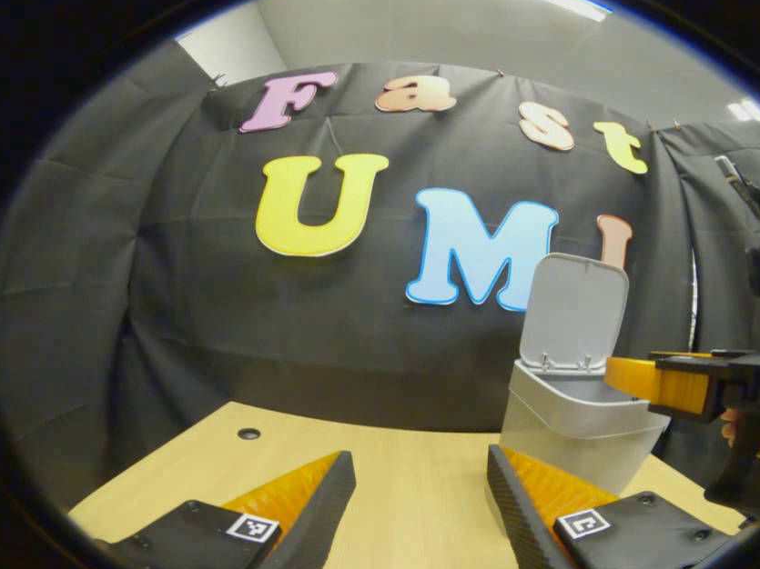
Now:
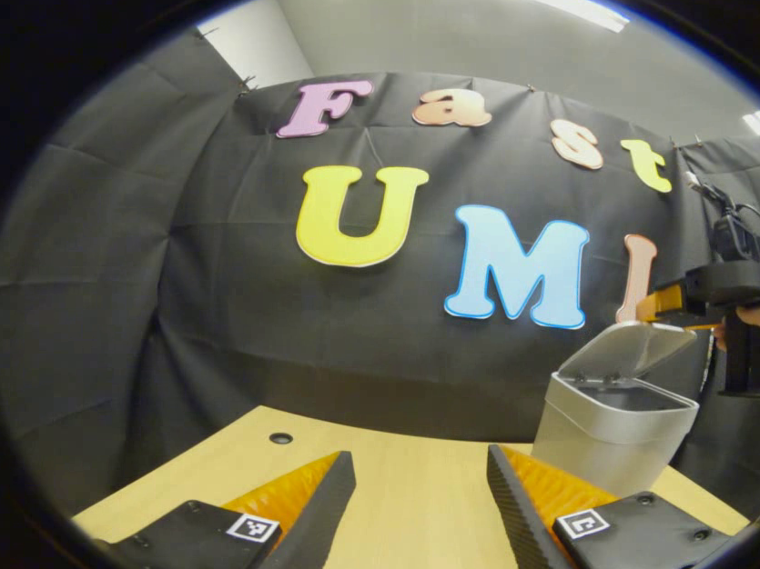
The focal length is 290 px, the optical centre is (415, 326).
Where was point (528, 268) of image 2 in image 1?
[493, 251]
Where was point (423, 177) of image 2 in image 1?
[383, 163]
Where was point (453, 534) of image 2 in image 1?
[418, 530]
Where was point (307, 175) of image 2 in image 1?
[267, 167]
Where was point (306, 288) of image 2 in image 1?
[267, 281]
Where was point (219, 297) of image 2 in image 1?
[186, 294]
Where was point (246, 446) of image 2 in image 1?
[216, 443]
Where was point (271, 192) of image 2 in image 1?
[233, 186]
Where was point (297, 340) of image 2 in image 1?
[260, 334]
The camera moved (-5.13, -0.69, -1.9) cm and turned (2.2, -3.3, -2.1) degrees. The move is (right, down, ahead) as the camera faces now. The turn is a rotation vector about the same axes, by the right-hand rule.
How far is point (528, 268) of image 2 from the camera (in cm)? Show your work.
Same point in image 1: (493, 251)
Lens distortion: too large to triangulate
Depth ≈ 70.0 cm
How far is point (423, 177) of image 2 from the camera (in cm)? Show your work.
Same point in image 1: (383, 163)
Lens distortion: too large to triangulate
Depth ≈ 70.3 cm
